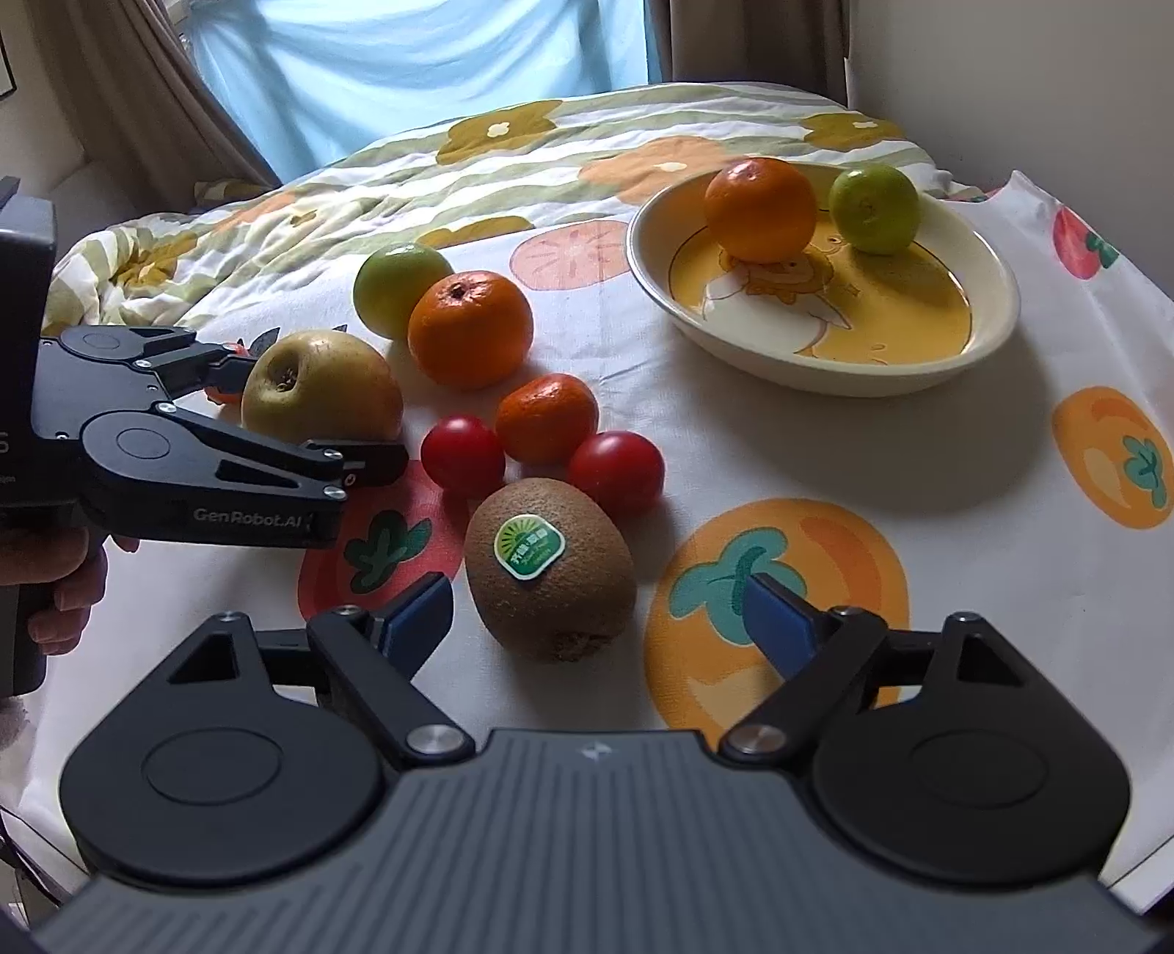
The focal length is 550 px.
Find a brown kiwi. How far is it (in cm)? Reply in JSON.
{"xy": [564, 614], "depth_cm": 14.6}
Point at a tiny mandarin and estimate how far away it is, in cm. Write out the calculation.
Pixel: (544, 422)
Edge pixels: (502, 446), (594, 396)
Apparent span = sqrt((594 - 502)**2 + (446 - 396)**2) = 105 px
Actual span ~ 3.9 cm
Depth = focal length * actual span / apparent span = 550 * 3.9 / 105 = 20.4 cm
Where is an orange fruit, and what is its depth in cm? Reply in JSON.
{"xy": [470, 329], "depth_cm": 22.8}
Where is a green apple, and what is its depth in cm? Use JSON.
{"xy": [393, 279], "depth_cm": 25.5}
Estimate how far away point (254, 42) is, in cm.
102.0
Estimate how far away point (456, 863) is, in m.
0.038
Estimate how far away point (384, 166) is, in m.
1.035
